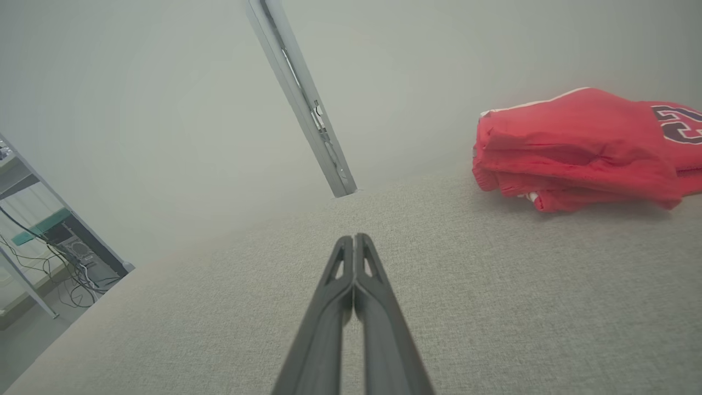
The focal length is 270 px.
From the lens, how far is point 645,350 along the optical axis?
0.459ft

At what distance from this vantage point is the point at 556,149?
214 mm

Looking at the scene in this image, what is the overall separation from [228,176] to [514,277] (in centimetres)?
78.7

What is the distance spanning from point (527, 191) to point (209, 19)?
2.348ft

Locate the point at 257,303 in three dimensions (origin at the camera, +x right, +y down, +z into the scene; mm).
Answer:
(-102, 92, 294)

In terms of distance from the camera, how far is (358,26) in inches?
22.09

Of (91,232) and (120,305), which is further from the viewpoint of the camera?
(91,232)

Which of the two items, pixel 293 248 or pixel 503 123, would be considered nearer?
pixel 503 123

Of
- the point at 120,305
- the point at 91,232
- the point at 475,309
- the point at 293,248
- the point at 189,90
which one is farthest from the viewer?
the point at 91,232

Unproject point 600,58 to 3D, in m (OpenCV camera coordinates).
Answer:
(0.504, -0.324, 0.519)

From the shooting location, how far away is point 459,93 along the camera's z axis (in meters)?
0.600

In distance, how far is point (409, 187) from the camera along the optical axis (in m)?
0.406

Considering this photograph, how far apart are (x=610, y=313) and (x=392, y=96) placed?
0.583m

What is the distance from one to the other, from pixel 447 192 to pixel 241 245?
32.9 cm

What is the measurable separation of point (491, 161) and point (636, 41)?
58.3 centimetres

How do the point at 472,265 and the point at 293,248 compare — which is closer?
the point at 472,265

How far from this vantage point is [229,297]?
32.3cm

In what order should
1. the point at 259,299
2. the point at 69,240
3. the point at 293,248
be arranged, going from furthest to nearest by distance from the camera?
the point at 69,240
the point at 293,248
the point at 259,299

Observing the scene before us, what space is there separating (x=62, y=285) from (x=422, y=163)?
211.4 centimetres

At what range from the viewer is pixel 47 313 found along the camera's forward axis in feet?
5.090

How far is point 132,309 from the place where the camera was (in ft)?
1.323

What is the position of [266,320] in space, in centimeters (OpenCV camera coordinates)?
(-8.4, 10.0, 26.7)

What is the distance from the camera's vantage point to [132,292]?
1.542 feet
